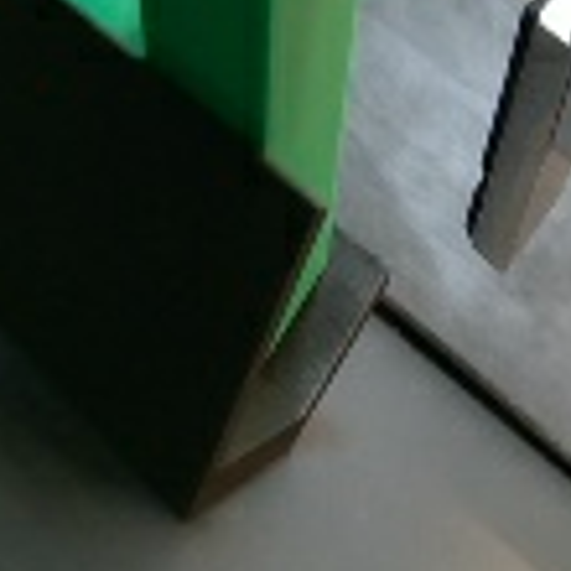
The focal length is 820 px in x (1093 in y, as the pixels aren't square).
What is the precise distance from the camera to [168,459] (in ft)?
0.49

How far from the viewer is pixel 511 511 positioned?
0.26 m

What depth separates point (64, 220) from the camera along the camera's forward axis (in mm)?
154

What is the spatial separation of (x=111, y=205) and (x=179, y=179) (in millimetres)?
14

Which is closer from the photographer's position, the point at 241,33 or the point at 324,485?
the point at 241,33

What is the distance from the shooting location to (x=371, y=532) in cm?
19.0

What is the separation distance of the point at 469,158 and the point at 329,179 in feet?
0.82

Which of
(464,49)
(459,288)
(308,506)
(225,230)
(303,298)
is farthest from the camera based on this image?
(464,49)

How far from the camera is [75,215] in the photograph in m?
0.15

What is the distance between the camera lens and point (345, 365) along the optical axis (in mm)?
280

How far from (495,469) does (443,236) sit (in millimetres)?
118

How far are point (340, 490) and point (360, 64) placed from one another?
0.27 meters

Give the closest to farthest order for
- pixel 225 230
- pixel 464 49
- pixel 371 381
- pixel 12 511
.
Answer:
pixel 12 511, pixel 225 230, pixel 371 381, pixel 464 49

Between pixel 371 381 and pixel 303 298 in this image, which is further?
pixel 371 381

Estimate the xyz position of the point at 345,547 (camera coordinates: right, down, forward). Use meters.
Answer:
(0.012, 0.041, 0.175)

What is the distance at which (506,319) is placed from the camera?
0.37 metres

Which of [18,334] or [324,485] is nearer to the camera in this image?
[18,334]

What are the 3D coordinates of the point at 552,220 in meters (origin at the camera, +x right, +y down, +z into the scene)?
(0.131, -0.024, 0.400)

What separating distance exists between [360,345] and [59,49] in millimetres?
187

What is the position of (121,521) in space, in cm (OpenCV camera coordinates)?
(-2.7, 2.9, 13.5)

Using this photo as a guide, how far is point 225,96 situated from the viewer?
14.2 cm

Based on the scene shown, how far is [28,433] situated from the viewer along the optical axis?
0.455 feet

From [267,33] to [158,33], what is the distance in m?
0.03
